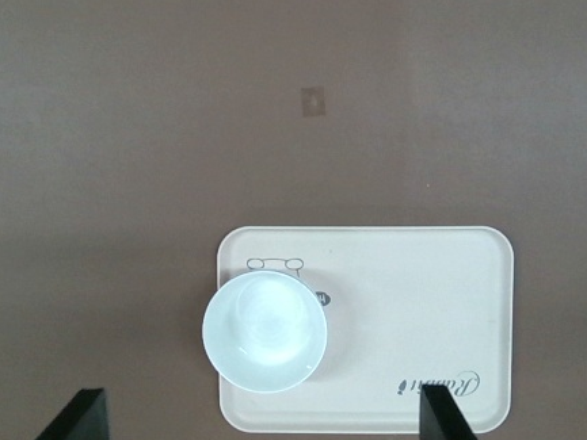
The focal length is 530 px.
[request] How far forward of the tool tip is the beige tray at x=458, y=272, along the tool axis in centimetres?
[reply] 38.2 cm
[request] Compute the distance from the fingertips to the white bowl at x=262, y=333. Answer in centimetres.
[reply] 38.5 cm
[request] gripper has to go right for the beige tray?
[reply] Yes
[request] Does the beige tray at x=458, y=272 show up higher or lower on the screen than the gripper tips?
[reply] Higher
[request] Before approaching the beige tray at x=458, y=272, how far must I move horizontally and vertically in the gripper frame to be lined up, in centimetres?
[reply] Right by 17.6 cm, down by 5.0 cm
